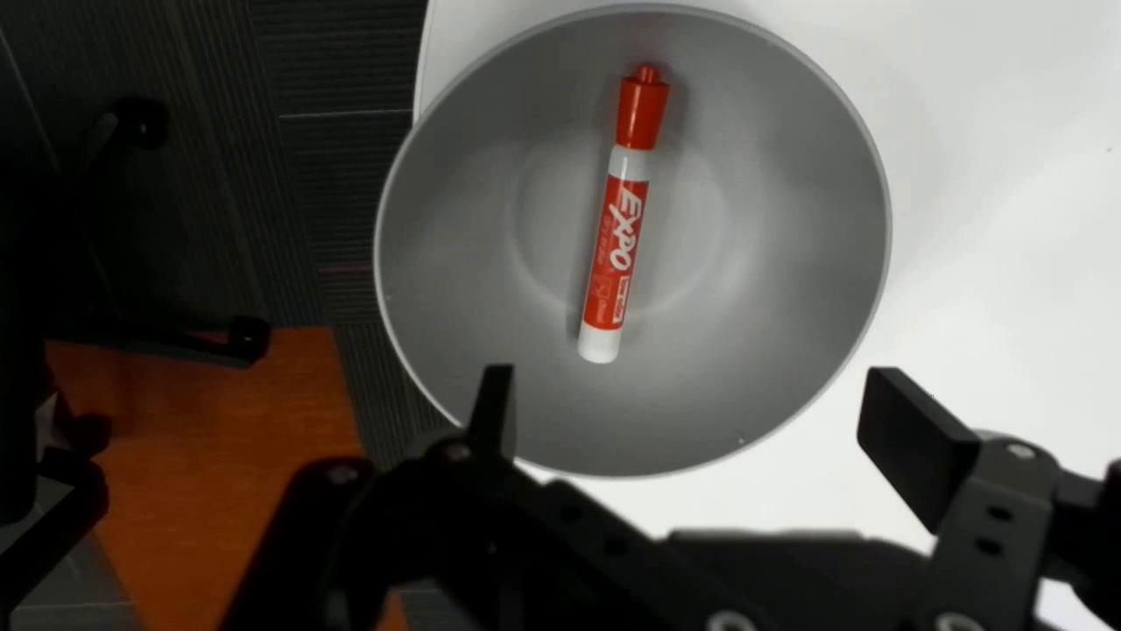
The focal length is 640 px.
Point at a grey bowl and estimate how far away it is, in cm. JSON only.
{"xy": [771, 280], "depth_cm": 26.3}
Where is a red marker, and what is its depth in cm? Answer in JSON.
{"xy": [617, 237], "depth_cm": 25.2}
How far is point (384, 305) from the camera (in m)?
0.217
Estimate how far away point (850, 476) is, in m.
0.347
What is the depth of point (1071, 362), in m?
0.313
